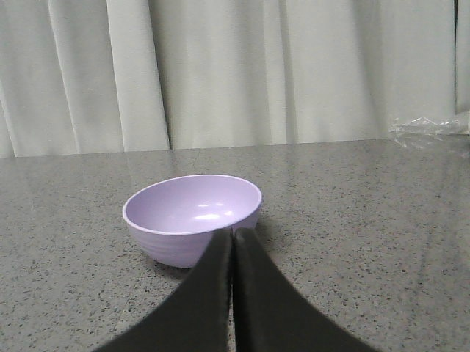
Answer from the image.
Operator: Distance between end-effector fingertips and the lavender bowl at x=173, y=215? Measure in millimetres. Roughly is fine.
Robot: 287 mm
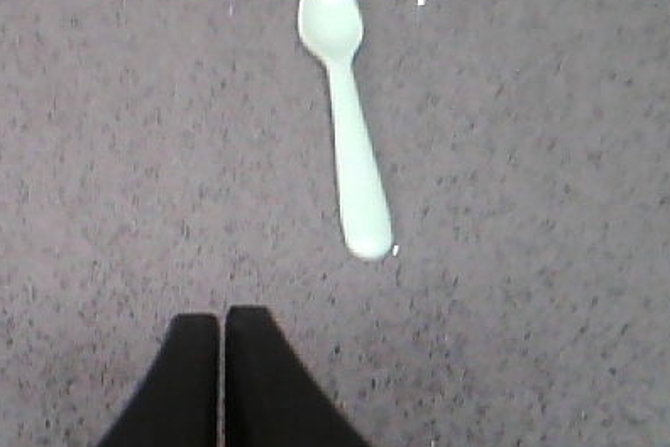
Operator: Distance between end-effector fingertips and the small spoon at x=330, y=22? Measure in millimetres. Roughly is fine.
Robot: 330 mm
